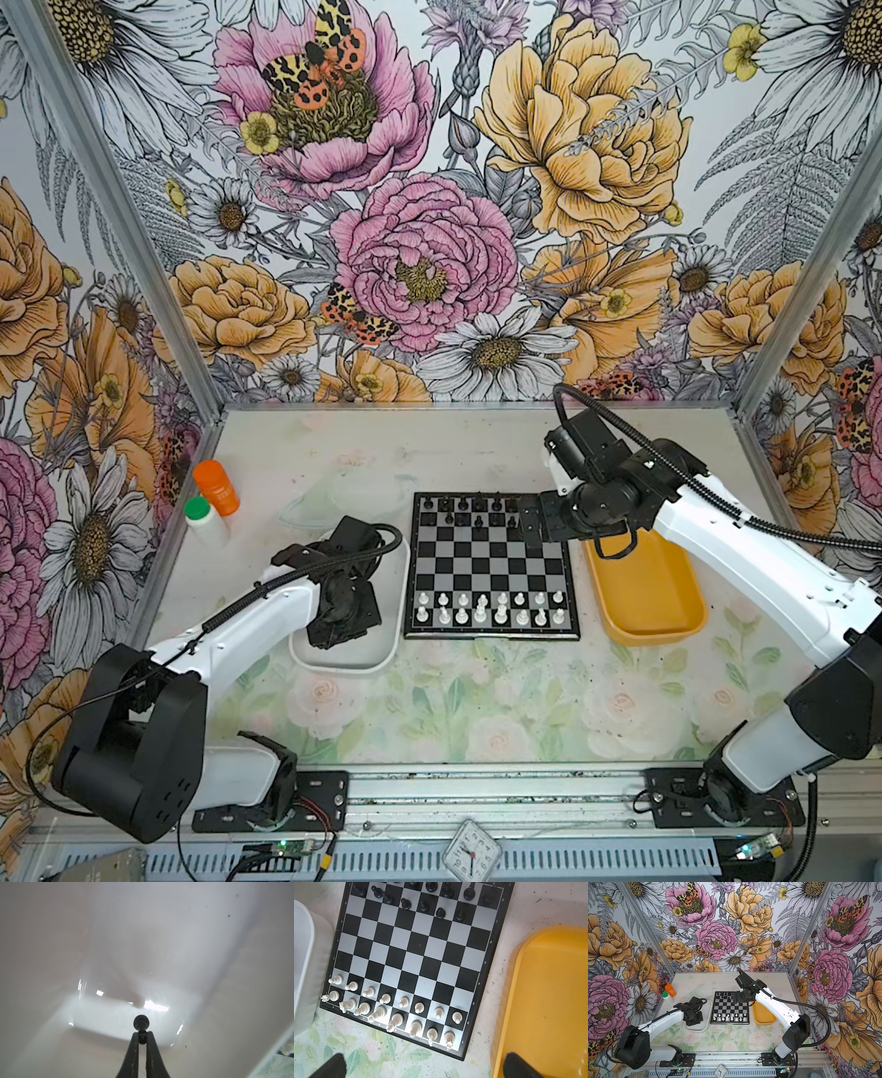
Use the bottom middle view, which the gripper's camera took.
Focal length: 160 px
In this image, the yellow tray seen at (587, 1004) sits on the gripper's right.
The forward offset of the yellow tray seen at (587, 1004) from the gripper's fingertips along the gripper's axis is 14.0 cm.
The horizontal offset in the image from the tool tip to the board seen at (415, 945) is 1.3 cm to the left.
